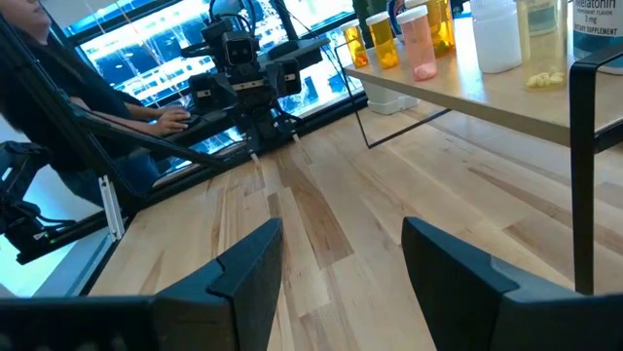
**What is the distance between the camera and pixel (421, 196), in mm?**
Relative to the camera, pixel (421, 196) sits at a depth of 403 mm.

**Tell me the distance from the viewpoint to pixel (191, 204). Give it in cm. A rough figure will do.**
Pixel (191, 204) lies at roughly 67 cm from the camera.

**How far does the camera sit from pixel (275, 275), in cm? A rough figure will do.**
The camera is separated from pixel (275, 275) by 9 cm.

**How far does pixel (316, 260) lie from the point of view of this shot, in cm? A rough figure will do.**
From the lens, pixel (316, 260) is about 37 cm away.

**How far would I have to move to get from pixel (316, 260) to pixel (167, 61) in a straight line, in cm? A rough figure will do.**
The vector from pixel (316, 260) to pixel (167, 61) has a length of 373 cm.

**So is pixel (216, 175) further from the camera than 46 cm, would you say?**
Yes

